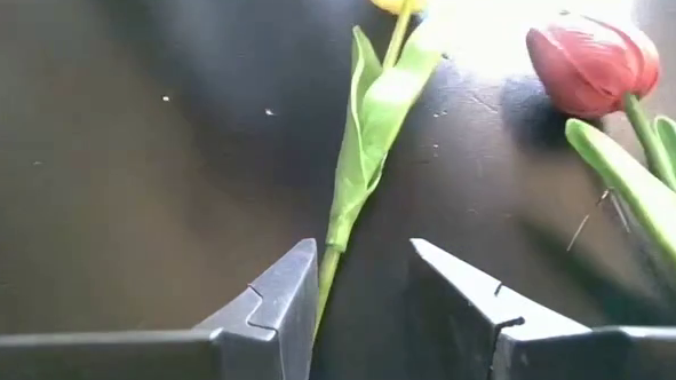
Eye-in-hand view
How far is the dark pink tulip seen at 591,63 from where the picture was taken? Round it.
13 cm

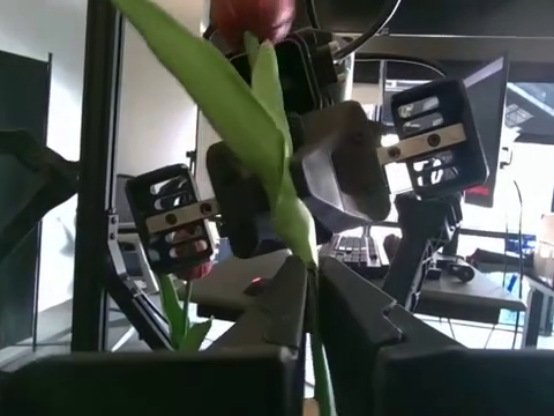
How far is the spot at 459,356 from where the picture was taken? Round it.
4 cm

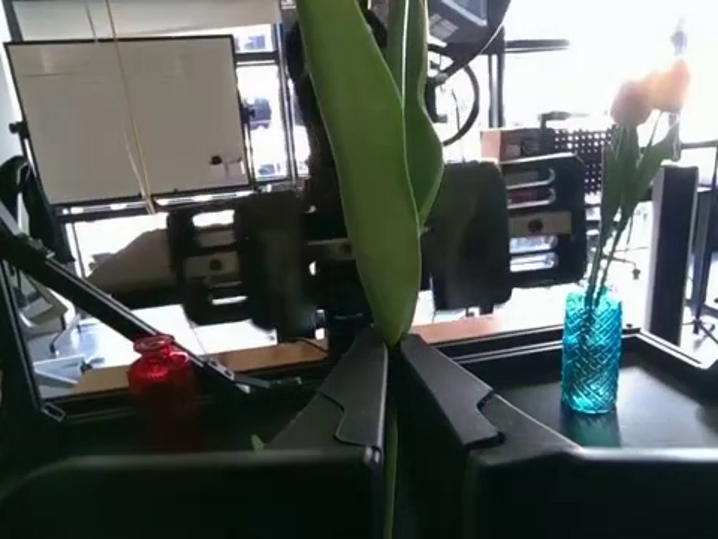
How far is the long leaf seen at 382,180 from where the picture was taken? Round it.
10 cm

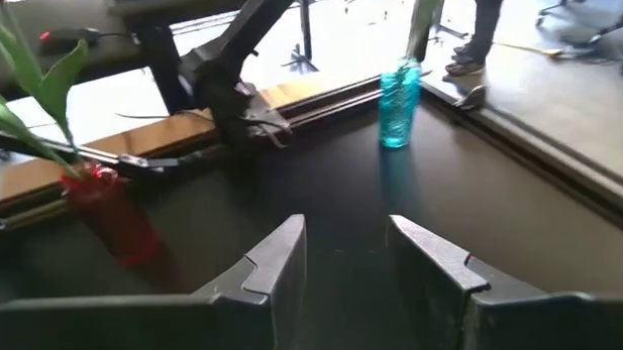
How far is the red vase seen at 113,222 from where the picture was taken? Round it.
36 cm

